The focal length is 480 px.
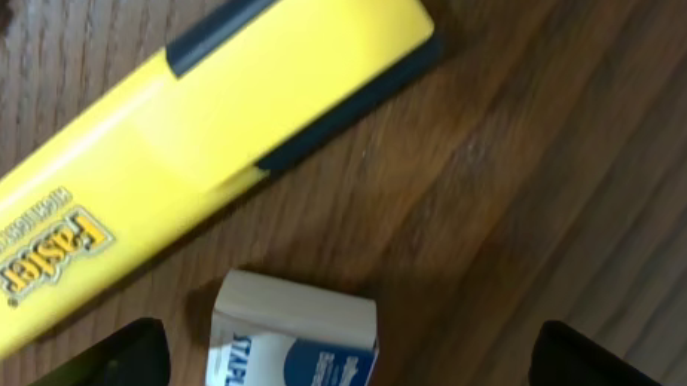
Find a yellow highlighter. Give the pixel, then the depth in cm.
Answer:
(149,168), 7.2 cm

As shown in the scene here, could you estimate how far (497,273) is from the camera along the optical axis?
9.9 centimetres

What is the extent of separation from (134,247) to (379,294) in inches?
1.91

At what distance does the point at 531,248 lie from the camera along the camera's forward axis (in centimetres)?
9.7

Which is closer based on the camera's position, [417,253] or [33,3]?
[33,3]

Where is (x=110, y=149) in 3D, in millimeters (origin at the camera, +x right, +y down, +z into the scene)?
(-35, -7, 72)

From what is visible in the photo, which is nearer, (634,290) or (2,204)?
(2,204)

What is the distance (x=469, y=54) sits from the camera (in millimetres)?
79

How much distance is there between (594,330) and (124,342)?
0.316 ft

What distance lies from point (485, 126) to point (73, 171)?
0.068m

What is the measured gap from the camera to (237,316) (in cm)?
8.8

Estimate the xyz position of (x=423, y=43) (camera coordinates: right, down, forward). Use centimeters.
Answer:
(1.1, -2.1, 6.6)

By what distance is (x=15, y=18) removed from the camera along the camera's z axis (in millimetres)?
76

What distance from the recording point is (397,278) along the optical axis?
0.099 meters

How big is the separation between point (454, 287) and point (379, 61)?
55 millimetres

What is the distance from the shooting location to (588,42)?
7.8 cm

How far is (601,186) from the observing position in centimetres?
9.1
